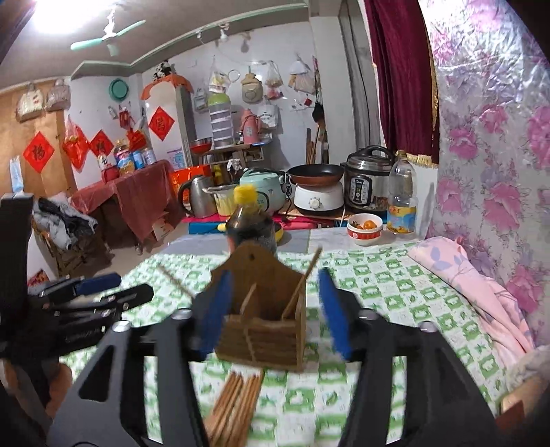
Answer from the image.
between point (238, 76) and point (407, 311) which is further from camera
Point (238, 76).

Could you figure out which of point (276, 167) and point (247, 250) is farther away?
Point (276, 167).

Please report the distance between the lens and point (340, 148).
Approx. 2.09 meters.

Range to point (219, 89)?
Approx. 2.14 meters.

Point (164, 237) — depth?
Approx. 2.01 meters.

